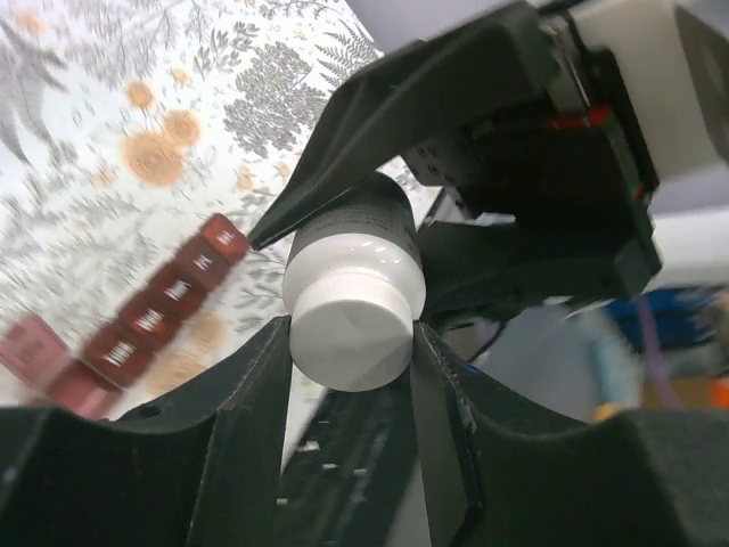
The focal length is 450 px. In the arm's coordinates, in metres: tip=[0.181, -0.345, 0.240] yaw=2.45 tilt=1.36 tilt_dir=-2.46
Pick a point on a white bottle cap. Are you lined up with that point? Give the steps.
White bottle cap: at (350, 318)
Where the gripper would land, going straight down: (351, 331)
Offset right in the image ≈ -0.013 m
Offset up in the image ≈ -0.002 m
Image right, in the arm's axes = (cos(yaw), sin(yaw)) = (cos(2.45), sin(2.45)) = (-0.770, 0.638)
Image up, in the arm's axes = (-sin(yaw), cos(yaw)) = (-0.638, -0.770)
Move = offset right × image right + offset up × image up = -0.013 × (-0.770, 0.638) + (-0.002) × (-0.638, -0.770) = (0.011, -0.007) m
New position = tip + move = (0.181, -0.345) + (0.011, -0.007) = (0.192, -0.352) m
Length of the move = √(0.011² + (-0.007)²) = 0.013 m
Lined up (within 0.02 m)? 0.013 < 0.02, so yes
